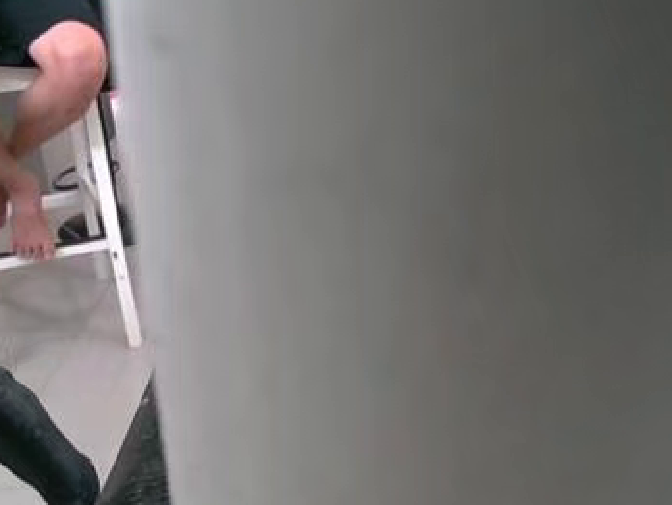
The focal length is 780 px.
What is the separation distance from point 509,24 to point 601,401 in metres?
0.02

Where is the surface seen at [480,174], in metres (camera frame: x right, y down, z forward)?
(0.008, -0.005, 0.046)

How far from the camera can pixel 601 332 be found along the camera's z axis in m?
0.05

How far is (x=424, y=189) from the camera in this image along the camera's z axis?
0.154 ft

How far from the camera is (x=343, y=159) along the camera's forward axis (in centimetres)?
4.7

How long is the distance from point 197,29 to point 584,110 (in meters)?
0.02

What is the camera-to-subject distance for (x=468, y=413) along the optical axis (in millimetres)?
51

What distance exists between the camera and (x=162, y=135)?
53mm

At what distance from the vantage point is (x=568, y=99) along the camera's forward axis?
0.145 feet

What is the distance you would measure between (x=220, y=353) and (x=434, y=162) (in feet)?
0.07

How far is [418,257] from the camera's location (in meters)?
0.05

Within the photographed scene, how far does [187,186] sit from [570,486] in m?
0.03

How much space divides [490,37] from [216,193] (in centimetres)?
2.0

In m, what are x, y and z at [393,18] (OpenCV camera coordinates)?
(0.003, -0.013, 0.045)

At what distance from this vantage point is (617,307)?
47 mm

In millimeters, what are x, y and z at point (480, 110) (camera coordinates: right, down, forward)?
(8, -8, 45)

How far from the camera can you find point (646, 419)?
1.95 inches
